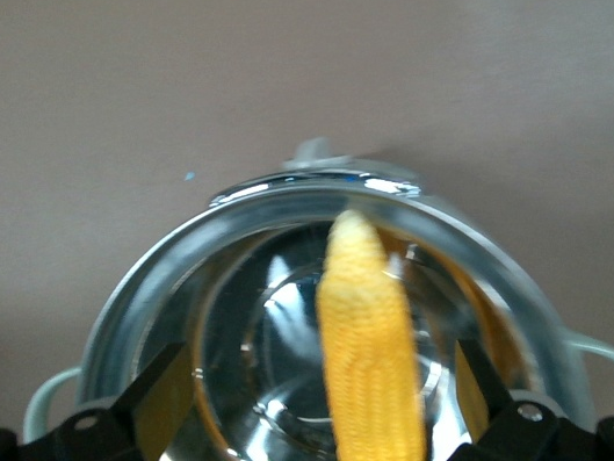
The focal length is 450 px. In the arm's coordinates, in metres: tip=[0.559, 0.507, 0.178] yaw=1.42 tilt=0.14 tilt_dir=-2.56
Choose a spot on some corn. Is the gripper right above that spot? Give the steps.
Corn: at (371, 380)
Going straight down, the gripper lands at: (333, 328)
Gap right in the image ≈ 0.015 m
Gap up in the image ≈ -0.021 m
Image right, in the arm's axes = (cos(yaw), sin(yaw)) = (cos(1.42), sin(1.42)) = (0.150, 0.989)
Image up, in the arm's axes = (-sin(yaw), cos(yaw)) = (-0.989, 0.150)
Move = gap right × image right + gap up × image up = 0.015 × (0.150, 0.989) + (-0.021) × (-0.989, 0.150) = (0.023, 0.012) m
Target = tip + move = (0.559, 0.507) + (0.023, 0.012) = (0.582, 0.519) m
Length of the move = √(0.023² + 0.012²) = 0.026 m
Lined up (within 0.02 m)? 0.026 ≥ 0.02, so no
